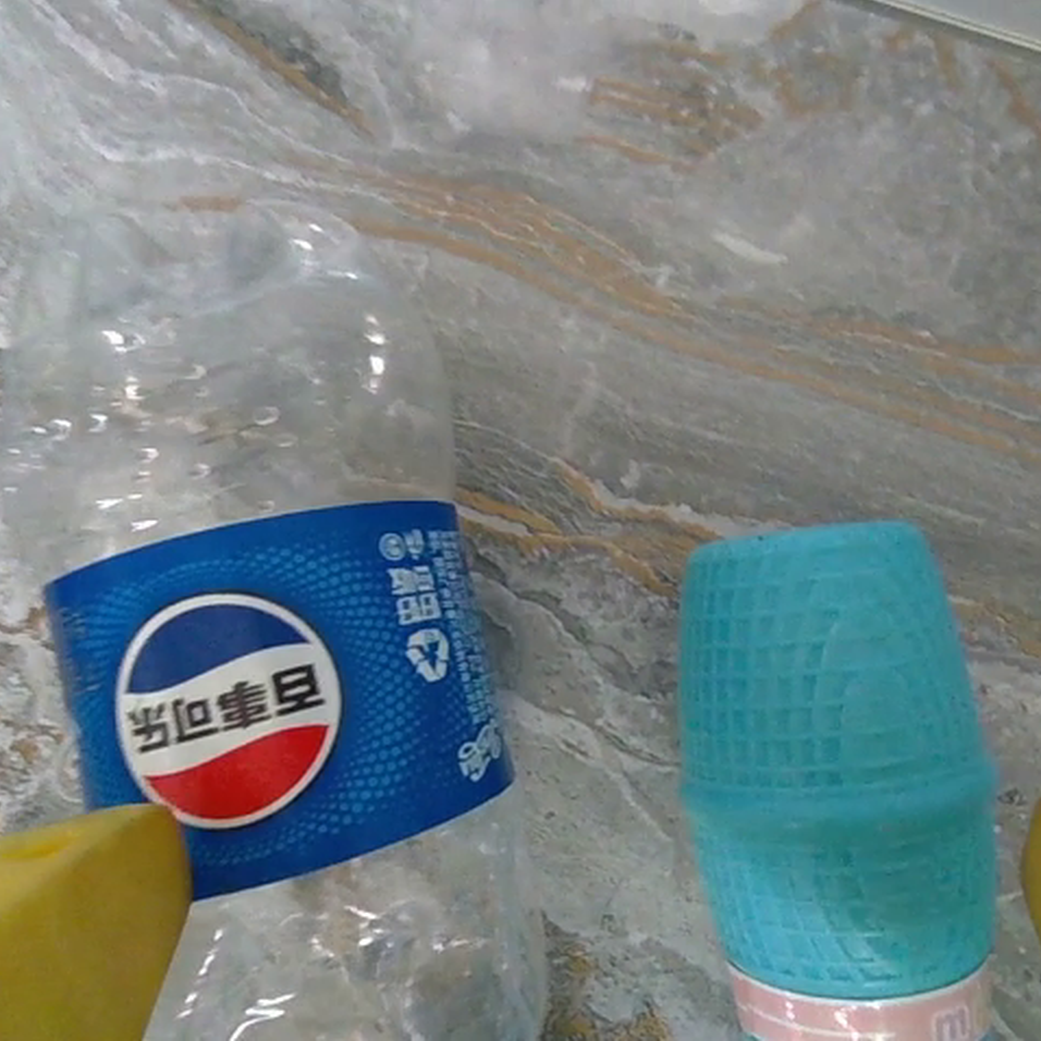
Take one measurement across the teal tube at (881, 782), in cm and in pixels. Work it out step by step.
Physical size ≈ 4.2 cm
Edge pixels: (683, 790), (994, 778)
Size in the image = sqrt((994 - 683)^2 + (790 - 778)^2) = 311 px
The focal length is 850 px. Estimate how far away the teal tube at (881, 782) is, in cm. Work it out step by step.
Depth = focal length * physical size / size in the image = 850 * 4.2 / 311 = 11.5 cm
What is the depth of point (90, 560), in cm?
10.3
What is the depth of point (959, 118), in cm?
16.6
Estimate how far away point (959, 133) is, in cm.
16.6
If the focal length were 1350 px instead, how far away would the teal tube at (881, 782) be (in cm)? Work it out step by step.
Depth = focal length * physical size / size in the image = 1350 * 4.2 / 311 = 18.2 cm
